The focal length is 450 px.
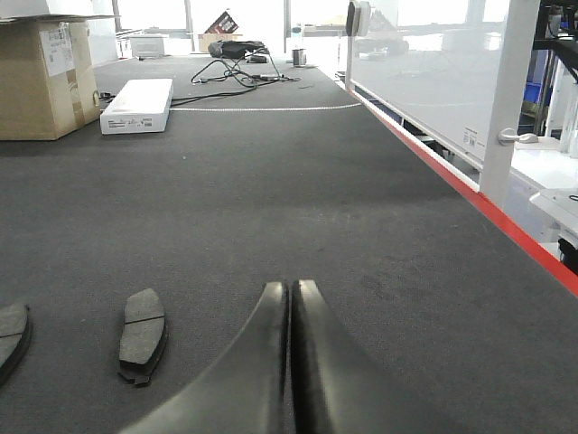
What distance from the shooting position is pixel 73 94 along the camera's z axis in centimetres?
107.2

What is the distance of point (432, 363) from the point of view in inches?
14.32

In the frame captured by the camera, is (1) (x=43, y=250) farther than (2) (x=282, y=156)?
No

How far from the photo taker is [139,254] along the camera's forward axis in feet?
1.723

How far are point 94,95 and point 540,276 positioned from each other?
1.121 metres

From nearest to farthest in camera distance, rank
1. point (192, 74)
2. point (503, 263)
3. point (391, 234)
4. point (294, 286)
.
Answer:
point (294, 286) < point (503, 263) < point (391, 234) < point (192, 74)

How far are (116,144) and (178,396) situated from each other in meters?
0.990

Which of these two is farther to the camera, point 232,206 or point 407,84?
point 407,84

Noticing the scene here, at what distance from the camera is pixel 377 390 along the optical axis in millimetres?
75

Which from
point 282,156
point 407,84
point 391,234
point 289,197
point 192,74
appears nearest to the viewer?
point 391,234

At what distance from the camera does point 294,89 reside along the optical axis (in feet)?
5.471

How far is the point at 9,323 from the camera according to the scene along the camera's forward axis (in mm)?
391

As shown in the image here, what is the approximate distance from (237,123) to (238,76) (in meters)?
0.937

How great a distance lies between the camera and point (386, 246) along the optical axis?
540 mm

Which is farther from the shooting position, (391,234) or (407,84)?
(407,84)

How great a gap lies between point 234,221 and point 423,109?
0.596 meters

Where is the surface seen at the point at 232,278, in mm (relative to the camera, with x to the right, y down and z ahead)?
(-59, 82, 475)

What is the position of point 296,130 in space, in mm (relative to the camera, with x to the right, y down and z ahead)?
(21, -176, 1099)

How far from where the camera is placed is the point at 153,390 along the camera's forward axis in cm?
33.7

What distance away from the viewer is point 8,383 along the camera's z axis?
0.343m

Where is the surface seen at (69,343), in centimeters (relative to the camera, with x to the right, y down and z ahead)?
(-18.7, 12.1, 38.5)

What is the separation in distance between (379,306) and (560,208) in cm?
119.3

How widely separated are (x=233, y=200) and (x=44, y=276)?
27.7 centimetres
